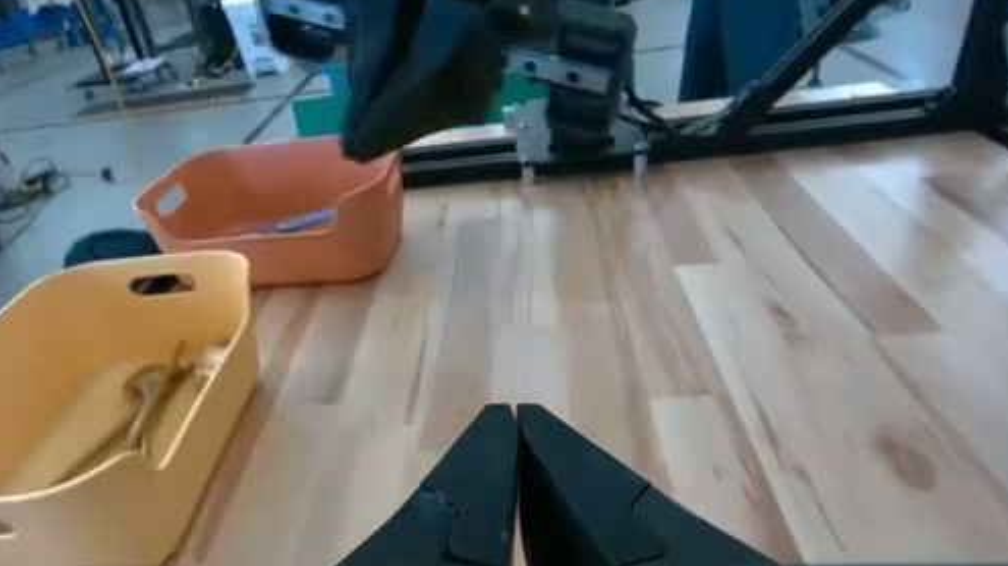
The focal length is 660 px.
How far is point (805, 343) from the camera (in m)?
0.391
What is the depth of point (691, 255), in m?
0.494
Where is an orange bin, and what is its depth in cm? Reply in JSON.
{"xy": [277, 202], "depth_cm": 63.2}
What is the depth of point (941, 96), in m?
0.614
